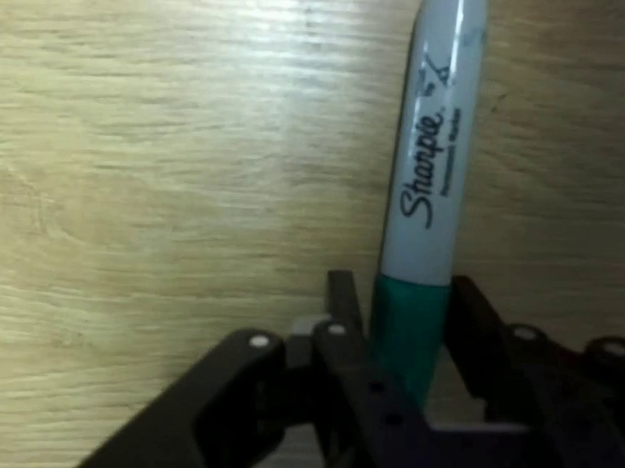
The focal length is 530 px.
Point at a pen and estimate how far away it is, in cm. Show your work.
Location: (449, 31)
Edge pixels: (389, 193), (459, 203)
Size in pixels = √((459 − 389)² + (203 − 193)²) = 71 px
True size ≈ 2.1 cm
Depth = focal length × true size / size in pixels = 530 × 2.1 / 71 = 15.7 cm
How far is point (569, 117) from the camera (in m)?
0.164
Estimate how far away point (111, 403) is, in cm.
18.5
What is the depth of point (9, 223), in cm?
17.1
